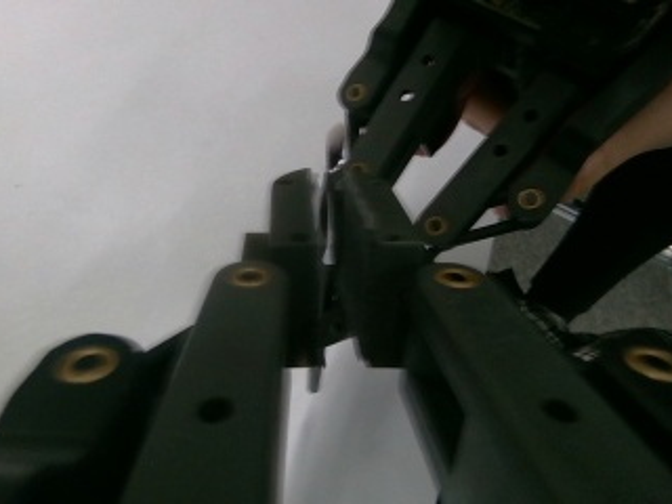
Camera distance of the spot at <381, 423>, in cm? I'd say 22.0 cm.
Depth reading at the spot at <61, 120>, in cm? Estimated at 26.3 cm.
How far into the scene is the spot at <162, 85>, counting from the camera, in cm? Looks like 30.3 cm.
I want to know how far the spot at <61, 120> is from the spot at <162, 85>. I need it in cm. ~7.1 cm
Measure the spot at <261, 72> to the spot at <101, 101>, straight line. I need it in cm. That's roughly 11.6 cm.
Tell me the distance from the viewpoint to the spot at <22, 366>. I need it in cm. Around 18.8 cm.
